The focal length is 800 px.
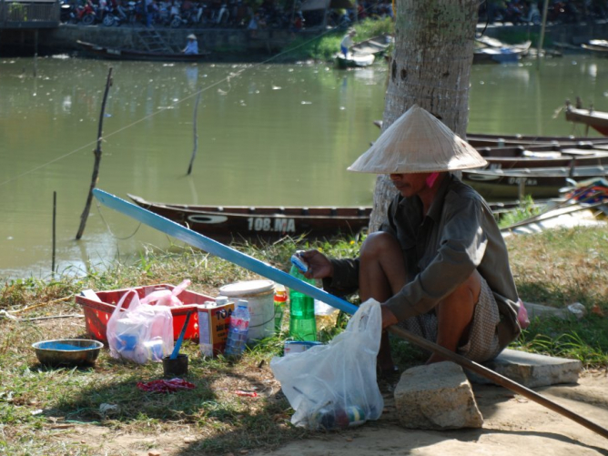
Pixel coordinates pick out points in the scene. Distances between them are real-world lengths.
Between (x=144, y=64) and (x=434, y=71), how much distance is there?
24.0 m

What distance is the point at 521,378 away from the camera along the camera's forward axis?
9.39 ft

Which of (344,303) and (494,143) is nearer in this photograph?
(344,303)

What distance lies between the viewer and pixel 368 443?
2410 millimetres

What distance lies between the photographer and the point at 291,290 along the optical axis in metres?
3.46

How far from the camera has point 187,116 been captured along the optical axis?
54.1ft

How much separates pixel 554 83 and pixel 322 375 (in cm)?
2409

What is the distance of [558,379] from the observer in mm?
2947

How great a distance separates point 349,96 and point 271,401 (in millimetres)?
18417

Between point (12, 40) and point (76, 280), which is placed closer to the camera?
point (76, 280)

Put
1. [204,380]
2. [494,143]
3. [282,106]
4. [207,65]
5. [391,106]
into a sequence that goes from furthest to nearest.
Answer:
1. [207,65]
2. [282,106]
3. [494,143]
4. [391,106]
5. [204,380]

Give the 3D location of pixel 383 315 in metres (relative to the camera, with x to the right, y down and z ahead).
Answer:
(0.26, 0.29, 2.60)

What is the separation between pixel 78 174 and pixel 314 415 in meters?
9.35

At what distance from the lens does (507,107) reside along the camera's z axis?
1957 centimetres

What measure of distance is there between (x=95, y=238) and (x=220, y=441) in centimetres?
643

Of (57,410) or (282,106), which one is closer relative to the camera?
(57,410)

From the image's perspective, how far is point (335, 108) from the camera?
18.7 meters

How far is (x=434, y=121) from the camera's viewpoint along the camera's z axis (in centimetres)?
289

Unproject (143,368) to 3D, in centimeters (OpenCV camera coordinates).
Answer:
(-63, 55, 313)

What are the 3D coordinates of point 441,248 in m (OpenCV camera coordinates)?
(0.44, 0.06, 2.57)

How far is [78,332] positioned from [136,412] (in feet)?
3.72

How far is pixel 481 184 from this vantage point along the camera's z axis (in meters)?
9.43

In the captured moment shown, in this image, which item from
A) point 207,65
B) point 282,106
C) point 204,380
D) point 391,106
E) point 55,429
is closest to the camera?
point 55,429
